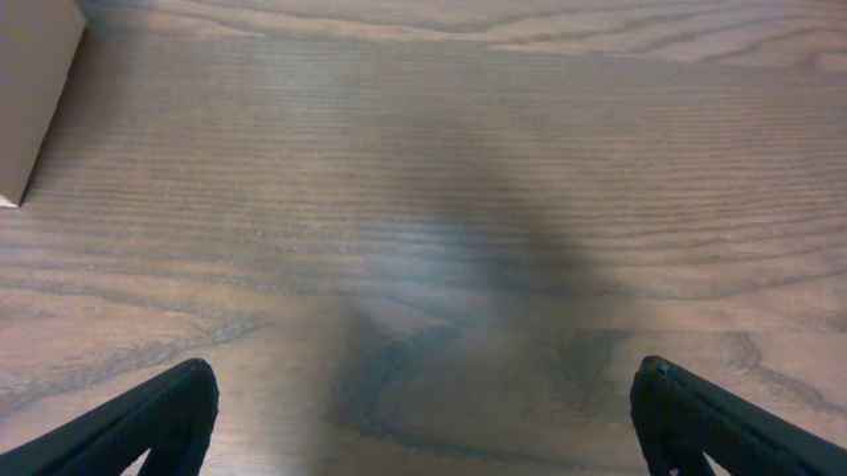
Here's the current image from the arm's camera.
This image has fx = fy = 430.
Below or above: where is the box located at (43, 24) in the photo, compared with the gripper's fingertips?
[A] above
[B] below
[A] above
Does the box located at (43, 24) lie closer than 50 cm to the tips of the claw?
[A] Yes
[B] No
[A] Yes
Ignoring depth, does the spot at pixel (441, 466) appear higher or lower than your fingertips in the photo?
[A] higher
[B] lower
[B] lower
